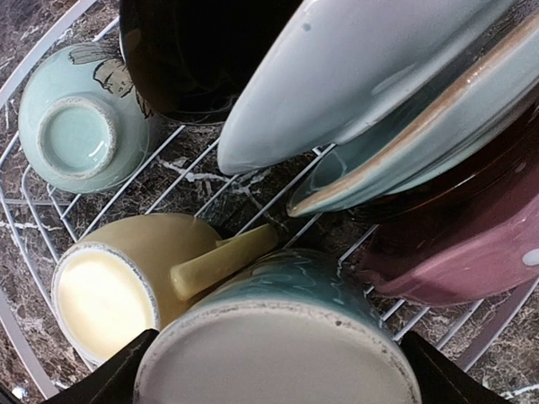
After trading the spots of the yellow mug at (x=117, y=285) and the teal mug at (x=287, y=338), which way would the yellow mug at (x=117, y=285) have moved in the picture, left or right?
right

Scanning the image left to right, which of the teal mug at (x=287, y=338) or the yellow mug at (x=117, y=285) would the arm reach last?
the teal mug

